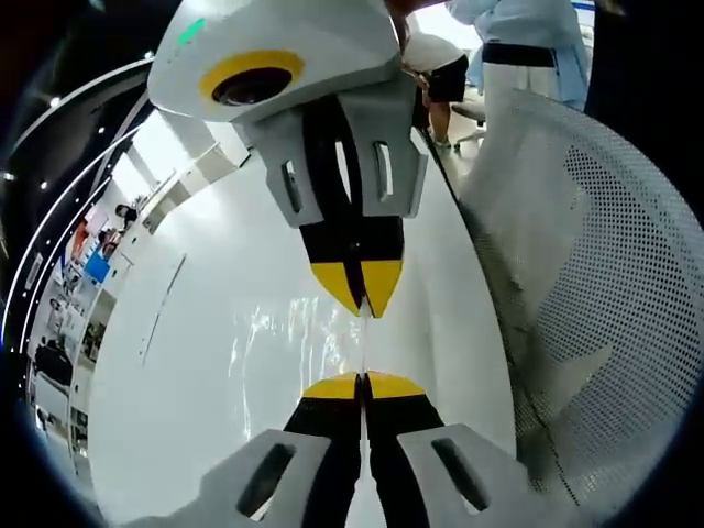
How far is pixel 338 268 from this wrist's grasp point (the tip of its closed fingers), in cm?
4.9

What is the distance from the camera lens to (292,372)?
0.205 meters

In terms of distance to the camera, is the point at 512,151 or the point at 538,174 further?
the point at 512,151

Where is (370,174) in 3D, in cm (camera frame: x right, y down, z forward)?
(0.6, -3.9, 9.6)

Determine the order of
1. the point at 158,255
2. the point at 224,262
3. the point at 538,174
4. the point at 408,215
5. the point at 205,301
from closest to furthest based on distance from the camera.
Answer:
1. the point at 408,215
2. the point at 538,174
3. the point at 205,301
4. the point at 224,262
5. the point at 158,255

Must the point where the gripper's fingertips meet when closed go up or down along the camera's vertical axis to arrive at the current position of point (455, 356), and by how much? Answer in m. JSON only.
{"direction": "down", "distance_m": 0.025}

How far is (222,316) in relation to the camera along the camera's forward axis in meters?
0.285

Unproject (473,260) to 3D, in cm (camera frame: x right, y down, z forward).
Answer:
(11.8, -0.4, 21.7)

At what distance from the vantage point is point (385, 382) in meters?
0.093

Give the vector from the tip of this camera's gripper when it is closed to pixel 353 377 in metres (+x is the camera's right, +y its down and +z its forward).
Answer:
(0.001, 0.003, -0.023)

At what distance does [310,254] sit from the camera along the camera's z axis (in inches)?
5.02

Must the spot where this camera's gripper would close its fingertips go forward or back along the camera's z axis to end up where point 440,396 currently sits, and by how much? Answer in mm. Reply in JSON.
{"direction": "forward", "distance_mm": 28}

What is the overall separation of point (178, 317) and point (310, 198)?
0.392 m

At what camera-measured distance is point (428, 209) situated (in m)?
0.283

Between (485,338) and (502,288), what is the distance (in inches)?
2.48

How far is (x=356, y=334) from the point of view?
0.211 m

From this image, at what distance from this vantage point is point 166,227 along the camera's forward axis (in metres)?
0.740

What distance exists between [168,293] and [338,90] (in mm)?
536

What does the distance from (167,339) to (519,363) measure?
0.505 metres

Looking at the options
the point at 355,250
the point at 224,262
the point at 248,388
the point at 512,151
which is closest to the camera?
the point at 355,250

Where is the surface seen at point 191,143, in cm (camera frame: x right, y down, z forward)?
(-325.5, -237.7, 324.8)

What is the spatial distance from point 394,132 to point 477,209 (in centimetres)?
21.4

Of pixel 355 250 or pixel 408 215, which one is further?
pixel 355 250

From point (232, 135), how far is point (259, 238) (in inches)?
182.56

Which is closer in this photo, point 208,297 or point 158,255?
point 208,297

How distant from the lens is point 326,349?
0.211 metres

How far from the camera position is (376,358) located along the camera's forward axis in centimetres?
19.1
